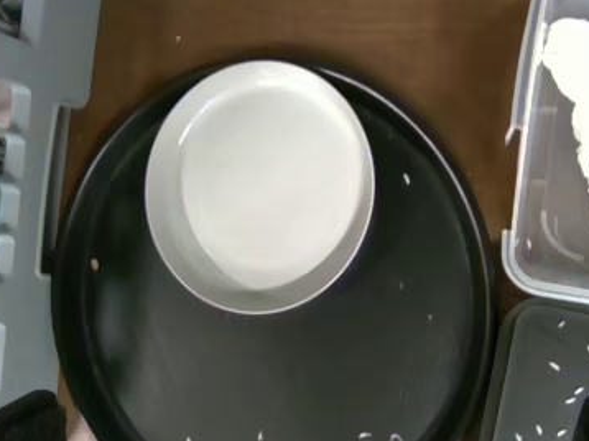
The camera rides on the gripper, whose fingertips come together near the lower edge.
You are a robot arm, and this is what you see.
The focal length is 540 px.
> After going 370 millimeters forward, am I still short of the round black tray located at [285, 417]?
No
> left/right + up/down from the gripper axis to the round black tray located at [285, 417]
Left: 25 millimeters / down: 228 millimeters
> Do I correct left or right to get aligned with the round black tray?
Left
